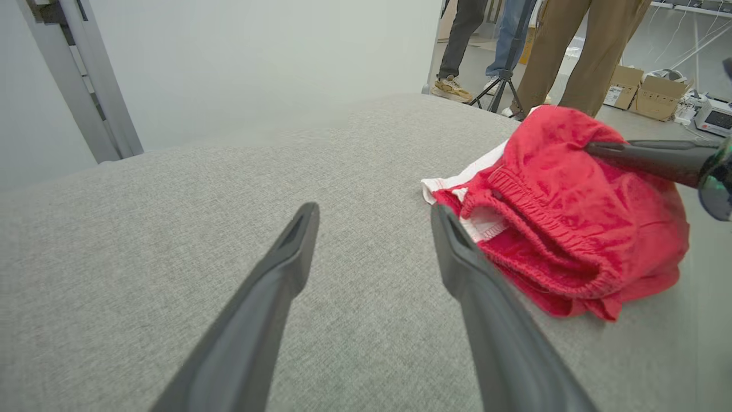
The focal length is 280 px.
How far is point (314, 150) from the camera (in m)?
0.299
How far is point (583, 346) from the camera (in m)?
0.159
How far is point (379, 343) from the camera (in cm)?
14.0
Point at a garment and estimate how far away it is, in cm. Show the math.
Pixel: (565, 228)
Edges: (503, 146), (655, 294)
Apparent span = √((655 − 503)² + (294 − 146)²) = 212 px
Real span ≈ 14.6 cm
Distance from the camera = focal length × real span / apparent span = 280 × 14.6 / 212 = 19.3 cm
